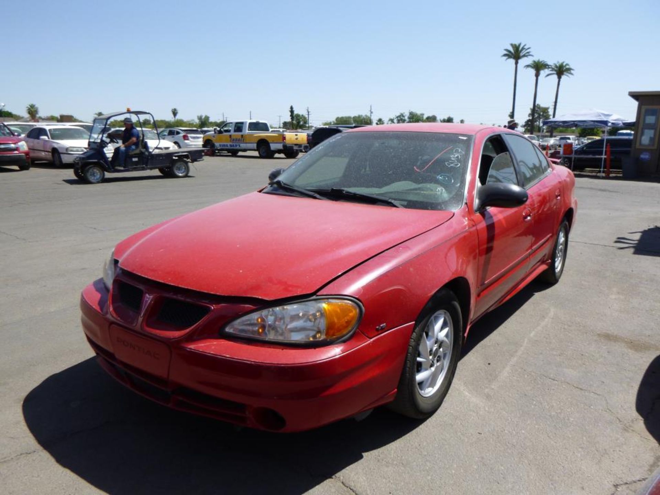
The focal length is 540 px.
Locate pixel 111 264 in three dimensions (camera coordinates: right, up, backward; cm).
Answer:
(-123, -10, -303)

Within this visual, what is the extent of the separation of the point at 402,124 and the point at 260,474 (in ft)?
9.71

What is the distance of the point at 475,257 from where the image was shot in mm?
3301

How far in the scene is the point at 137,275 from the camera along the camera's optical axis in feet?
8.76

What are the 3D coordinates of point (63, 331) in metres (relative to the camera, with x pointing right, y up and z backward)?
(-2.03, -0.64, -4.10)

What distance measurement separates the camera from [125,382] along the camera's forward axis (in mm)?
2697

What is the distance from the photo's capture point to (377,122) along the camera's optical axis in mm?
75500

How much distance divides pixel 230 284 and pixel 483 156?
2.30 meters

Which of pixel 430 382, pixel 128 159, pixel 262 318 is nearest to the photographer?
pixel 262 318

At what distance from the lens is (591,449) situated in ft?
8.97

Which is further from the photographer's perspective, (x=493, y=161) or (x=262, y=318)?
(x=493, y=161)

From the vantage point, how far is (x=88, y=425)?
2842 mm

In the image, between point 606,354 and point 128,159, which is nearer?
point 606,354

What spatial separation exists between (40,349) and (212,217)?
5.36ft

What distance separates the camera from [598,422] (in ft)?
9.80

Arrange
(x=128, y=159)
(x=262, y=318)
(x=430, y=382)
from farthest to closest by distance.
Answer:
(x=128, y=159) → (x=430, y=382) → (x=262, y=318)

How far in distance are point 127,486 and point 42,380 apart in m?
1.31

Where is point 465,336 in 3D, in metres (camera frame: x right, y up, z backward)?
(0.84, -0.55, -3.35)

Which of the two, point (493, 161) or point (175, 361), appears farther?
point (493, 161)

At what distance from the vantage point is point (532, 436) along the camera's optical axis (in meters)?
2.83

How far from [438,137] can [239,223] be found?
5.47 ft

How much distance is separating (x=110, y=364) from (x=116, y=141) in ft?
46.4

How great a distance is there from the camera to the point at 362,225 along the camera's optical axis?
118 inches
